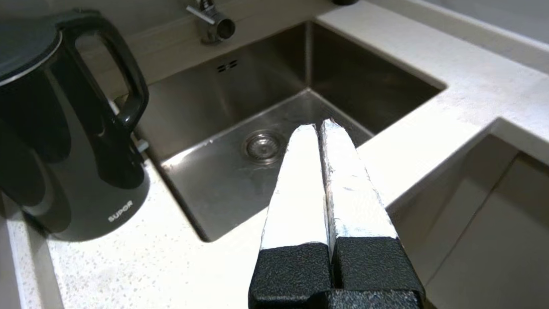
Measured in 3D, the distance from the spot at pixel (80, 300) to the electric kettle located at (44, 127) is 19 cm.
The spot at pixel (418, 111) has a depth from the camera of 53 cm.
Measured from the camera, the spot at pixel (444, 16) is 68 cm away.
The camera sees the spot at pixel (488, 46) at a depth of 64 cm.
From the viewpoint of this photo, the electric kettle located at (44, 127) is 30 cm away.
